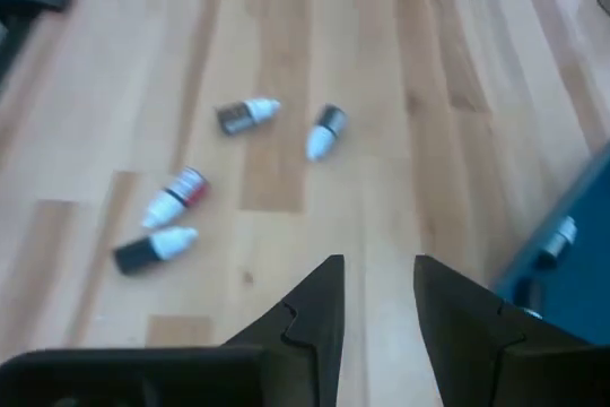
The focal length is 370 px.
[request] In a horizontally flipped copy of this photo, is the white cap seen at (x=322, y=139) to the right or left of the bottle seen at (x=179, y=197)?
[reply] Left.
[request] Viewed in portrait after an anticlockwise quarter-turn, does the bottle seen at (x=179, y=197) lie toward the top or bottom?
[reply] Bottom.
